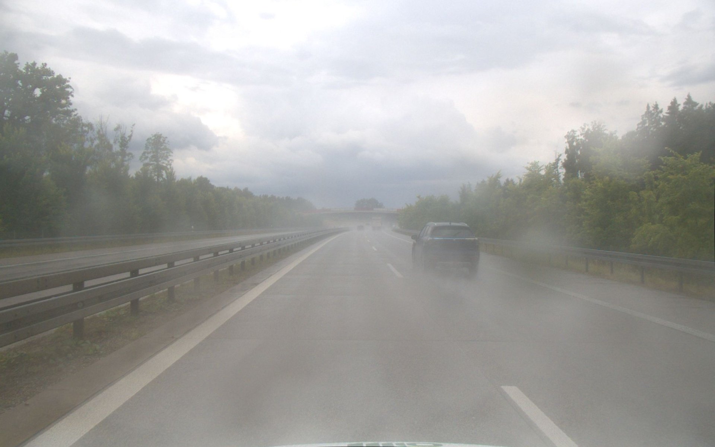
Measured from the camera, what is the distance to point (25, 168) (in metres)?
34.5

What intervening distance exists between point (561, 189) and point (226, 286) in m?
24.1

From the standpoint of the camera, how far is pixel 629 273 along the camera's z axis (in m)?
19.7

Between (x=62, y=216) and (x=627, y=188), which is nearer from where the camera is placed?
(x=627, y=188)

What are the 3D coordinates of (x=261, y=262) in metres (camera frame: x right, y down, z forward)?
(-3.91, 1.57, 23.02)

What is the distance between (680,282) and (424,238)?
7.51 metres

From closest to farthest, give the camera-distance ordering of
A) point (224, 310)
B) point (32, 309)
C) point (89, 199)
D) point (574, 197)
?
point (32, 309) → point (224, 310) → point (574, 197) → point (89, 199)

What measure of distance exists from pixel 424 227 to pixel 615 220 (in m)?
14.6

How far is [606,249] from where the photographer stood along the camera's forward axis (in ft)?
90.6

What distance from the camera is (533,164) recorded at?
1453 inches

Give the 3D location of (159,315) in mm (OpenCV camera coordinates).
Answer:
(-3413, 1522, 10065)

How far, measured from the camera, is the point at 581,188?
101 feet

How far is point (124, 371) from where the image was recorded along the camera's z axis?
6.03m

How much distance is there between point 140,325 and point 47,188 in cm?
3320

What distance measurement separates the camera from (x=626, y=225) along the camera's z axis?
2622 cm

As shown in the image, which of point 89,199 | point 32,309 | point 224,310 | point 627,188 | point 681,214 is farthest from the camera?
point 89,199

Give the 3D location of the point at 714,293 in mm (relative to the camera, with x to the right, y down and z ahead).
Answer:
(8257, 1660, 14158)

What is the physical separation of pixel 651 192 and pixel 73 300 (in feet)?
69.4

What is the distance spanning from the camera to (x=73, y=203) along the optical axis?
1628 inches

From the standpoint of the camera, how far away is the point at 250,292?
43.7 feet

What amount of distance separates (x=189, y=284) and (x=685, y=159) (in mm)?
16617

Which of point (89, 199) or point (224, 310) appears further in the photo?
point (89, 199)

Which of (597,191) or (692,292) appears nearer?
(692,292)
